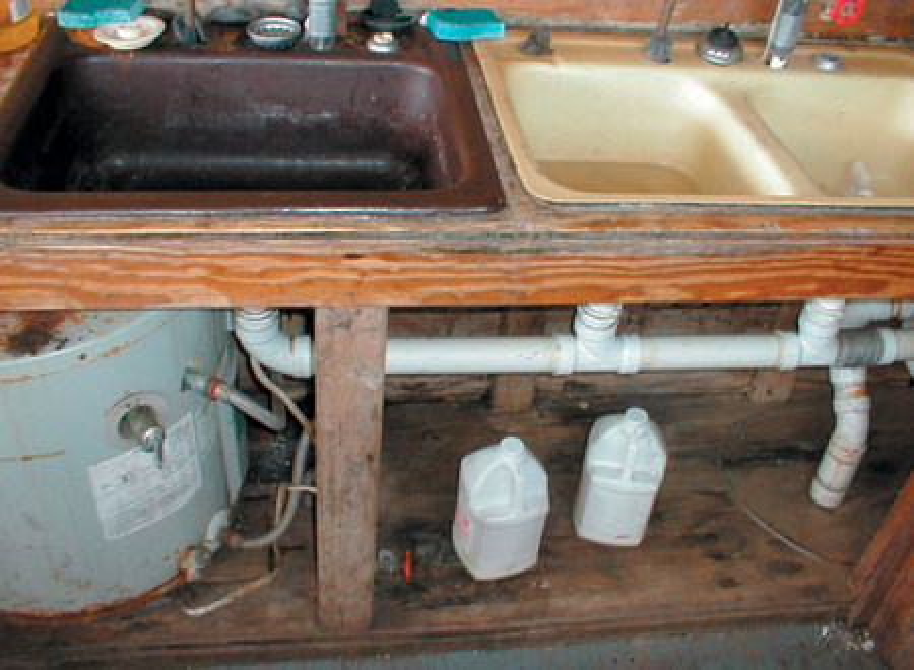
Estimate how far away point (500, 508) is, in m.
1.611
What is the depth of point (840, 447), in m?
1.781
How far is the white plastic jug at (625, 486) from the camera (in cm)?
168.8
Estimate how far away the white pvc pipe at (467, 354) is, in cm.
147.9
